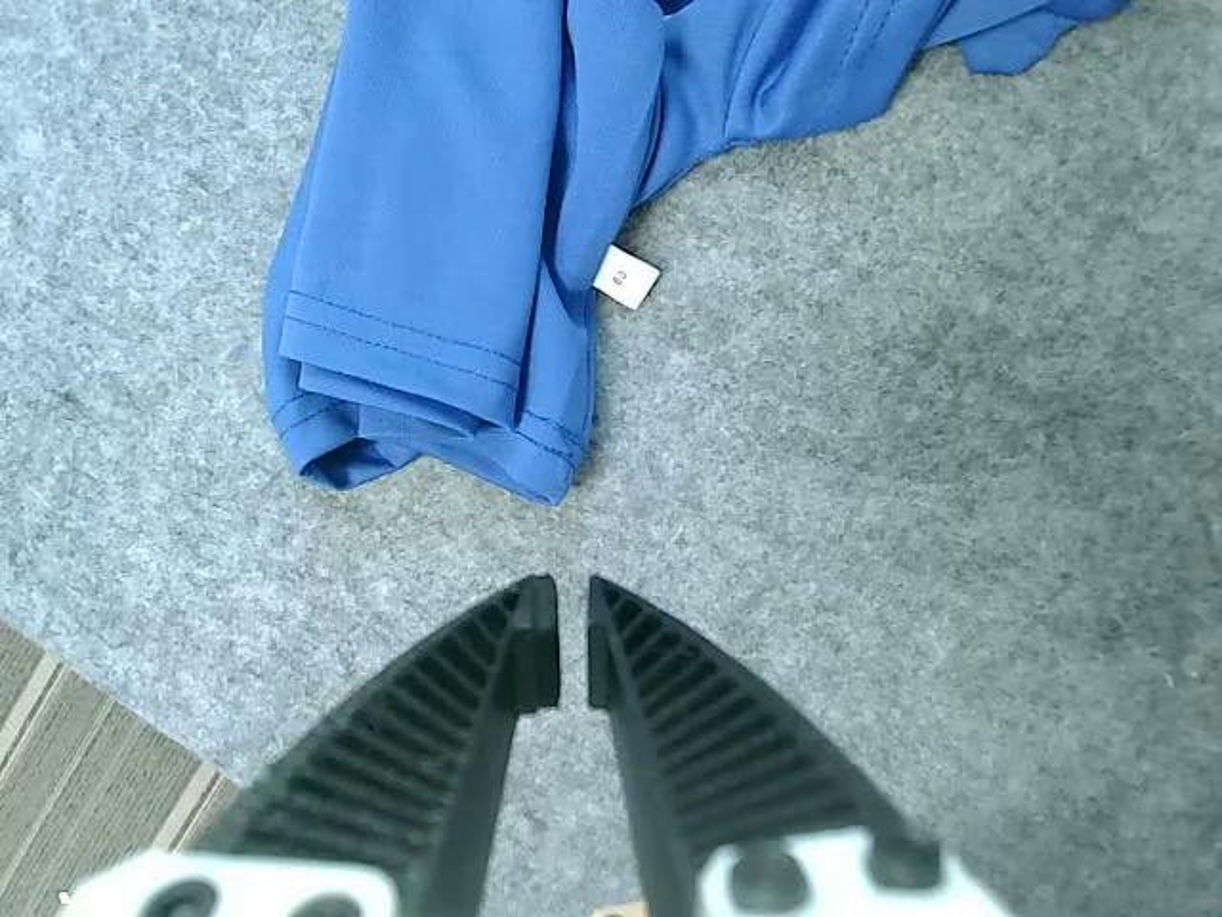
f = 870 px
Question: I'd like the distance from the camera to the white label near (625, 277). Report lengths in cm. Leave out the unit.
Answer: 20.4

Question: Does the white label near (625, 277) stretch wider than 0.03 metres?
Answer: Nope.

